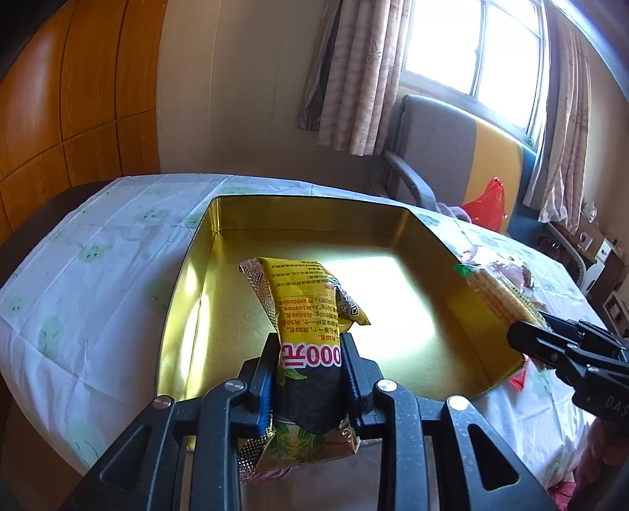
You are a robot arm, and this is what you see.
(1) From the camera, how far is the spot at (384, 407) (meters)? Number only.
Solution: 0.070
(2) How much distance lies between the spot at (384, 407) and the spot at (320, 289), point to point (meters)? Number only.
Solution: 0.060
(3) Find out if the spot at (320, 289) is farther than 0.2 m from the camera
Solution: no
(4) quick q: the spot at (182, 377) under 0.3 m from the cam?
Solution: yes
(5) Ranking the spot at (451, 291) and the spot at (312, 430) by distance from the camera, which comes out farther?
Solution: spot at (451, 291)
